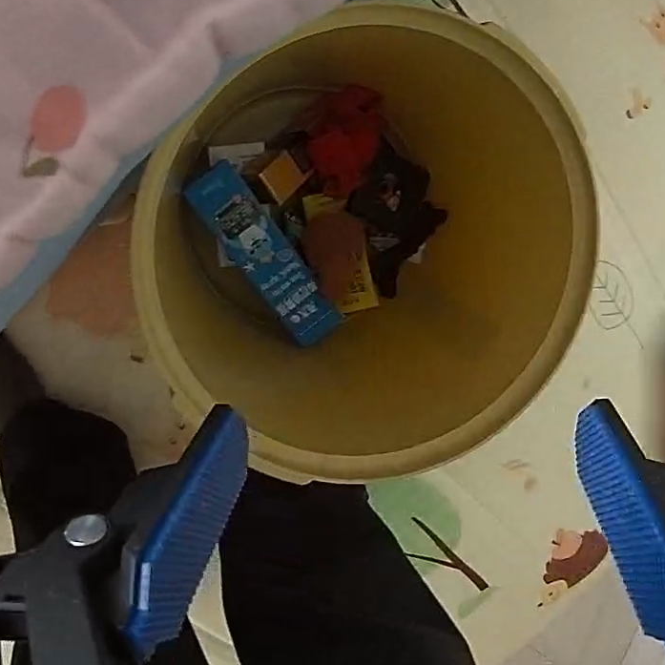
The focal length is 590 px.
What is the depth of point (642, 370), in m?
0.774
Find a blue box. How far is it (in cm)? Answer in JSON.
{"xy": [220, 197], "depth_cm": 46.2}
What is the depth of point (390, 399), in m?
0.430
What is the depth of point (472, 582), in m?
0.744
